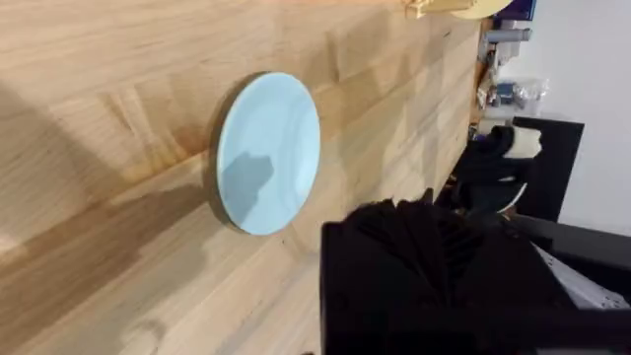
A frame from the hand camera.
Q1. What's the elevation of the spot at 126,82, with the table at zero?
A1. 0.0 cm

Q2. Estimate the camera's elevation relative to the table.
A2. 16.1 cm

